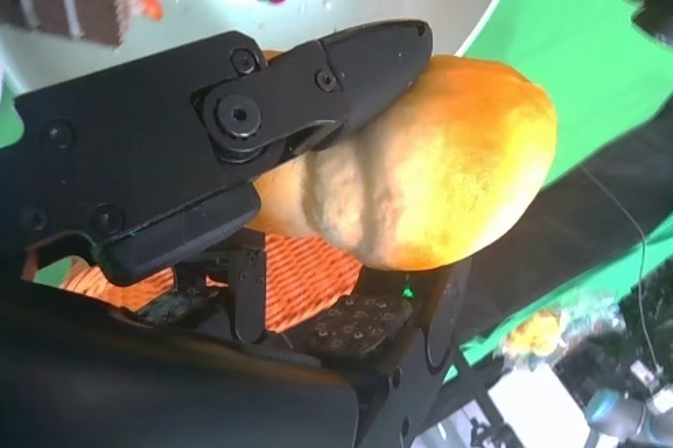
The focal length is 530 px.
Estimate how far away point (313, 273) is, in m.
0.440
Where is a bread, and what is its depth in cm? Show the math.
Pixel: (427, 186)
Endpoints: (329, 242), (545, 93)
Size in the image = √((545 - 329)² + (242 - 93)²) = 262 px
Actual size ≈ 5.6 cm
Depth = focal length · actual size / size in the image = 530 · 5.6 / 262 = 11.3 cm
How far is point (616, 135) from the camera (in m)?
0.712
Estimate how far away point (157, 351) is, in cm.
6.2
